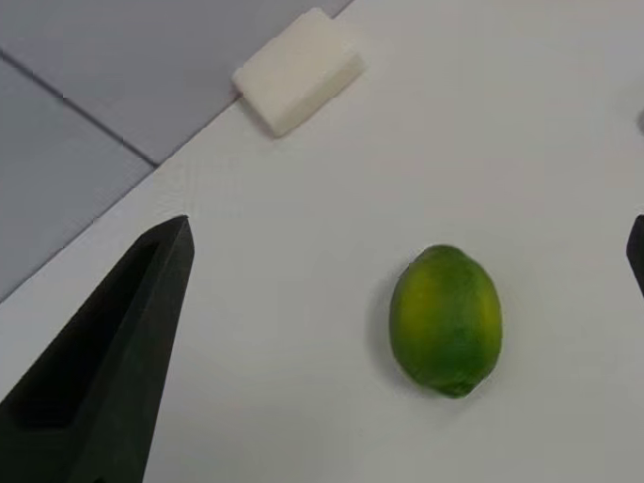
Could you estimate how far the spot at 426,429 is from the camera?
Roughly 36.9 centimetres.
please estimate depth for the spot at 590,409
Roughly 34.2 centimetres.
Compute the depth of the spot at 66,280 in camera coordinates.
Roughly 49.3 centimetres.
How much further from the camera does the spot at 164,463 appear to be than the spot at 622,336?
Roughly 7.2 centimetres.
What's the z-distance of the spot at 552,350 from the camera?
Roughly 35.9 centimetres.
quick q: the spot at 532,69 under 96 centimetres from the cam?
Yes.
